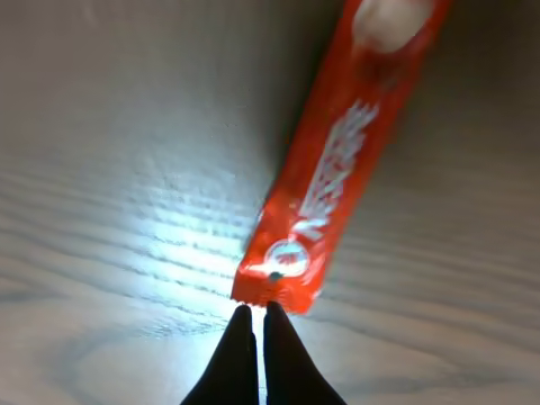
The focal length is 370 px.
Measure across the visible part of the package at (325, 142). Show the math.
Real size ≈ 2.9 cm
Endpoints: (297, 129), (375, 165)
Size in pixels = √((375 - 297)² + (165 - 129)²) = 86 px
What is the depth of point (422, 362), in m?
0.15
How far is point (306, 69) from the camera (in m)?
0.12
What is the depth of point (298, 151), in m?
0.12
